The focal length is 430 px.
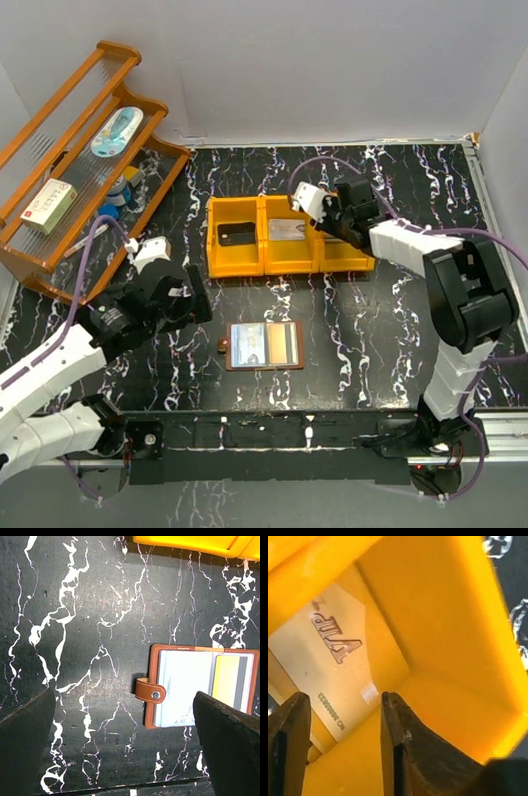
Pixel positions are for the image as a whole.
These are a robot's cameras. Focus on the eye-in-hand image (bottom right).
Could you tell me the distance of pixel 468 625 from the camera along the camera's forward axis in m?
0.155

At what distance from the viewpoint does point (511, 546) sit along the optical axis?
267 mm

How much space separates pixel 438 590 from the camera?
0.499 feet

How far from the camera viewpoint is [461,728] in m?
0.185

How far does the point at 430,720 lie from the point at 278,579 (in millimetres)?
121

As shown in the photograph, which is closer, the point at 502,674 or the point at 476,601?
the point at 476,601

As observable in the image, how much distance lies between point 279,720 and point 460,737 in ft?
0.302

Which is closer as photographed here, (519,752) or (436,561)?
(436,561)

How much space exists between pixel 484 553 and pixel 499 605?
2.0cm

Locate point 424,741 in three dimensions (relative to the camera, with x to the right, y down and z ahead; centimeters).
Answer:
(0.6, 1.7, 9.7)

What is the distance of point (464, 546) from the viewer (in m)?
0.129

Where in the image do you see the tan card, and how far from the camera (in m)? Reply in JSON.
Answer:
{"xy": [326, 662], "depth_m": 0.192}

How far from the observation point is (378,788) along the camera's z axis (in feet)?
0.593

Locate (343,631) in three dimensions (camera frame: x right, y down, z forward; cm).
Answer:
(-2.5, -1.6, 19.3)

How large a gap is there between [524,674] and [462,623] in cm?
3.4

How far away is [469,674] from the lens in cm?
18.0

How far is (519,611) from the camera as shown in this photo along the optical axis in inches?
11.41

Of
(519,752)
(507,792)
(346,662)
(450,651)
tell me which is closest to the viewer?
(507,792)
